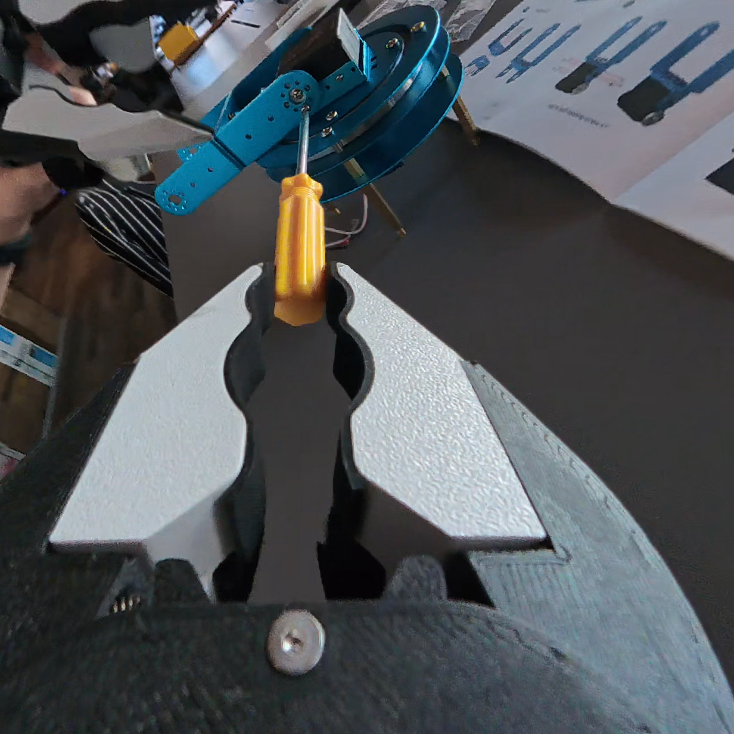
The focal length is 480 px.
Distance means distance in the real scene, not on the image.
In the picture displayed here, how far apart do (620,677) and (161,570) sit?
0.052 meters

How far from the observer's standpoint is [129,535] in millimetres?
64

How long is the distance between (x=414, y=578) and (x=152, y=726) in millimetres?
32

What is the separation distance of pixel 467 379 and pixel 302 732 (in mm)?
61

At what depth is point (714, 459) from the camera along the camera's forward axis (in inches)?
5.96

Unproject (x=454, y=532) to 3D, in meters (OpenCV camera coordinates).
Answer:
(0.011, 0.021, 0.070)

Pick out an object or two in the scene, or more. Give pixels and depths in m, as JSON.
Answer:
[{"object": "thin steel shaft", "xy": [304, 148], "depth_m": 0.199}]

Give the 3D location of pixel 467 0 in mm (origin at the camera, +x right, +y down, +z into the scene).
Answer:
(82, -305, 376)

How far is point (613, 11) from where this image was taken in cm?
25.9

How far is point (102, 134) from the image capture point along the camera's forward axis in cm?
20.5

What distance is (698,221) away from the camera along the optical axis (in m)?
0.185

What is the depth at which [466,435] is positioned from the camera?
0.084m

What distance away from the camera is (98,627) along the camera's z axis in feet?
0.170

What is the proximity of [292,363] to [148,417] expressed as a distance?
189mm

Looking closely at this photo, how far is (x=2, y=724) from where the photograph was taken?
0.045 metres
